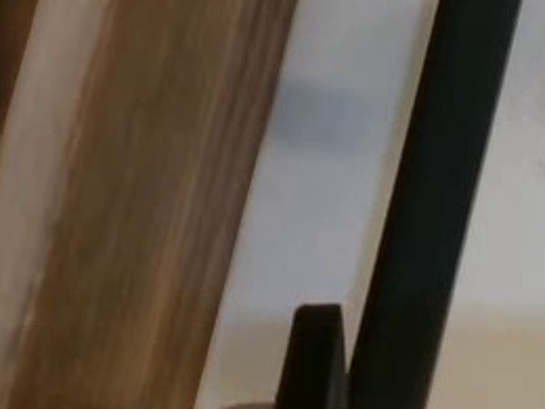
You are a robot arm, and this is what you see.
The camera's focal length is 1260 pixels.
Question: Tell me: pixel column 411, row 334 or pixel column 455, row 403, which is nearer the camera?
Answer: pixel column 411, row 334

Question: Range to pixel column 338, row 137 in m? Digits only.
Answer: 0.307

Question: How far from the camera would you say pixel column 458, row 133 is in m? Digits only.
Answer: 0.225

